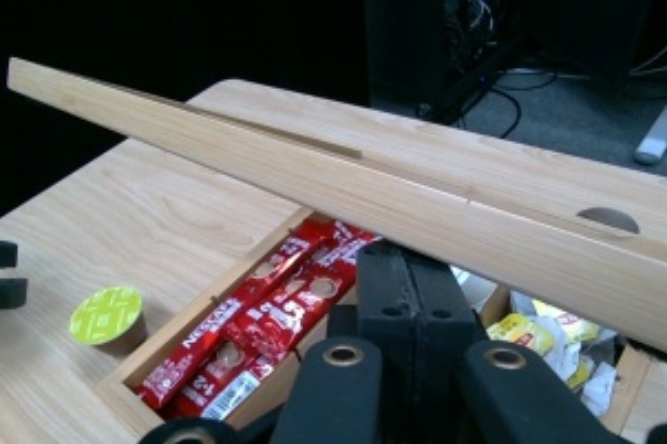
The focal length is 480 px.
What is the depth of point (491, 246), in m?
0.090
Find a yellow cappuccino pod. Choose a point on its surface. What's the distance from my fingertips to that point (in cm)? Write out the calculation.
Where the fingertips would meet: pixel (394, 301), depth: about 11.2 cm
Yellow cappuccino pod: pixel (104, 323), depth: about 34.0 cm
Ahead = object depth - fingertip depth = 34.0 - 11.2 = 22.8 cm
Right of the fingertips: about -18.8 cm
Down from the fingertips: about 3.3 cm
Straight-line distance = sqrt(ahead^2 + right^2 + down^2) = sqrt(22.8^2 + (-18.8)^2 + 3.3^2) = 29.7 cm
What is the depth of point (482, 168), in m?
0.458
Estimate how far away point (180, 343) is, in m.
0.275
